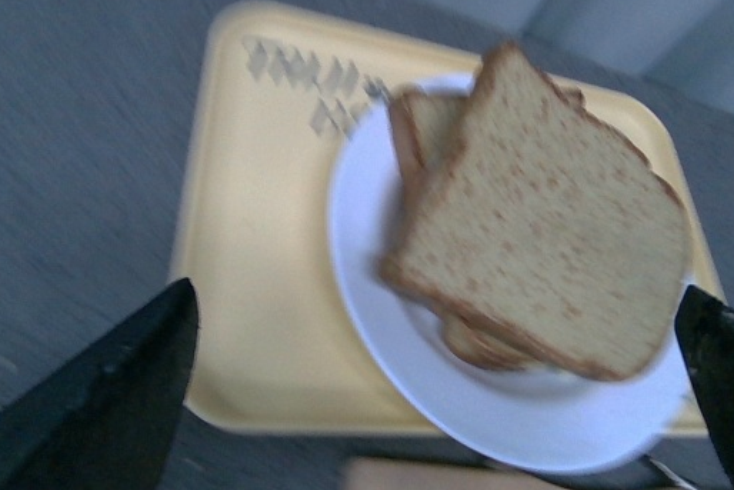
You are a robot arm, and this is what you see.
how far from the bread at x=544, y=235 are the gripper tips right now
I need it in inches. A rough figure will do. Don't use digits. Six inches
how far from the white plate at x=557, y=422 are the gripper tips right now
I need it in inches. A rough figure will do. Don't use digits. Seven inches
